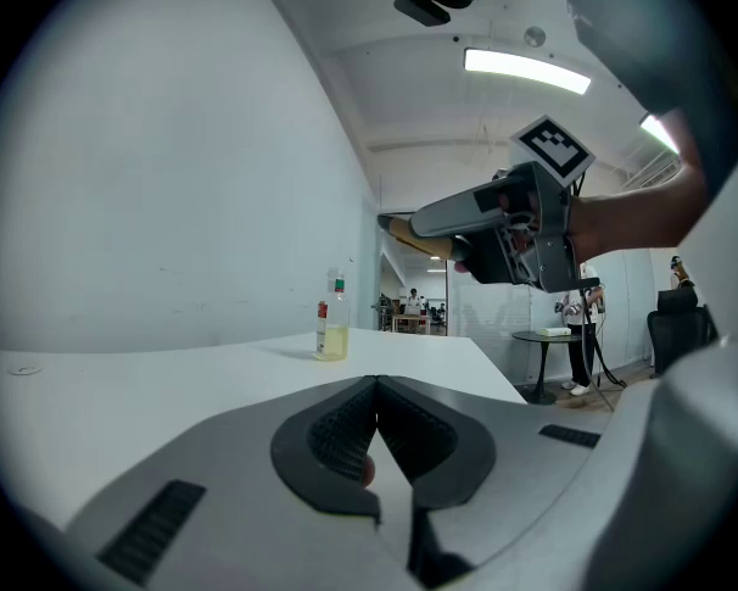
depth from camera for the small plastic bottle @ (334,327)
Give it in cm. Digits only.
38.2
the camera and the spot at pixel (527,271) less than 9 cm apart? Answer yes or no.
No
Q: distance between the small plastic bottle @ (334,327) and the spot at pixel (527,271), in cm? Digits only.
34.2
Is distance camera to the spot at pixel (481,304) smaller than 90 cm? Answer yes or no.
No
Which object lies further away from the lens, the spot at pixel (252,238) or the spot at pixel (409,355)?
spot at pixel (252,238)
